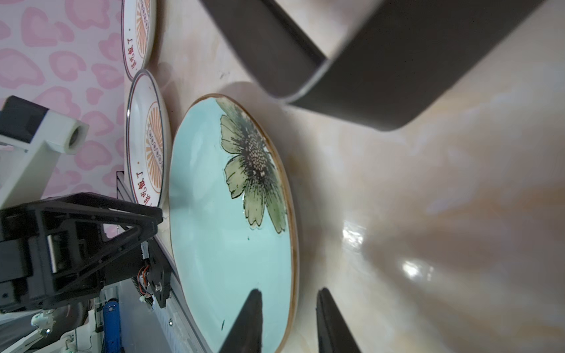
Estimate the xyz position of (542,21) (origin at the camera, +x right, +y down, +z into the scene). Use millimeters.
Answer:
(80, -44, 66)

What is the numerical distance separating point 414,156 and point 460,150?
0.051ft

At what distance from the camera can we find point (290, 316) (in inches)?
4.84

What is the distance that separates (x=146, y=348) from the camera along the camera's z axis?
45.1cm

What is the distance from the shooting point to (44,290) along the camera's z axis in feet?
0.560

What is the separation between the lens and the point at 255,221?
0.165 metres

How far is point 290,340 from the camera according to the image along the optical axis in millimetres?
157

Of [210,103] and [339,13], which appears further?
[210,103]

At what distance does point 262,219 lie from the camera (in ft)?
0.520

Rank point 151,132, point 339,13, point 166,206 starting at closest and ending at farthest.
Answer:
point 339,13
point 166,206
point 151,132

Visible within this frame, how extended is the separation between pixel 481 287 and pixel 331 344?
0.062 m

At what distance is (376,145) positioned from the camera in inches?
4.14

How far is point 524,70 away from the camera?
0.229ft

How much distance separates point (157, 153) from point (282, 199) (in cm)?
28.3

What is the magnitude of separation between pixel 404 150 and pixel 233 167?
0.125 meters

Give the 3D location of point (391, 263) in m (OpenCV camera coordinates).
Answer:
(0.051, 0.038, 0.104)

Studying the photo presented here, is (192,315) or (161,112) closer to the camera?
(192,315)

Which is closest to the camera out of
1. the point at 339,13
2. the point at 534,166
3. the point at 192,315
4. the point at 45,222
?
the point at 534,166

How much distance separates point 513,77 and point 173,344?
435 millimetres

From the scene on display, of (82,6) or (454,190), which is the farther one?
(82,6)

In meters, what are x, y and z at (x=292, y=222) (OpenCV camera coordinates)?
(0.006, 0.023, 0.118)

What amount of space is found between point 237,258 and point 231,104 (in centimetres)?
11.4

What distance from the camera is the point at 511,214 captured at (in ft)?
0.243
